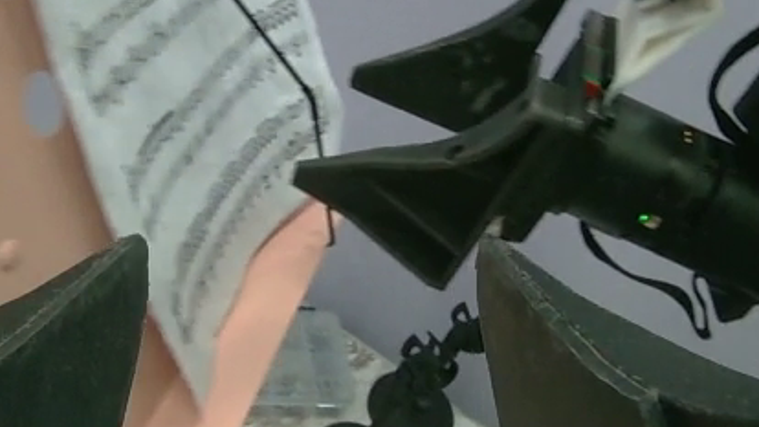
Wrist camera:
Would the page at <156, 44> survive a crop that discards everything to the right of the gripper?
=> yes
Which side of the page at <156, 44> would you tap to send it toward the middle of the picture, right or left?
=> left
